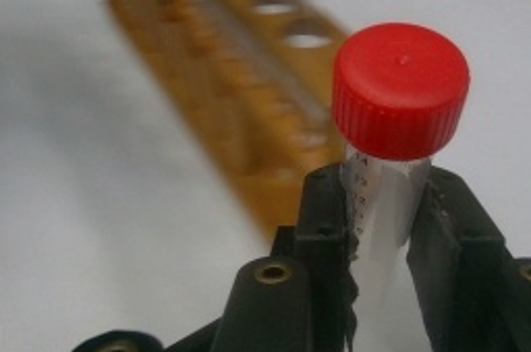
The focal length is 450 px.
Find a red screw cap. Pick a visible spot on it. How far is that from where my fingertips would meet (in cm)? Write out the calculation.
Where the fingertips would meet: at (371, 205), depth ≈ 11.2 cm
Red screw cap: at (401, 79), depth ≈ 5.5 cm
Ahead = object depth − fingertip depth = 5.5 − 11.2 = -5.7 cm
Right of the fingertips ≈ -0.1 cm
Down from the fingertips ≈ -1.9 cm
Distance = √(ahead² + right² + down²) = √((-5.7)² + (-0.1)² + (-1.9)²) = 6.0 cm
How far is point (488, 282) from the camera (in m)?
0.075
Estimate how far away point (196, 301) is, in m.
0.210
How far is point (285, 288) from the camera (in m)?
0.068
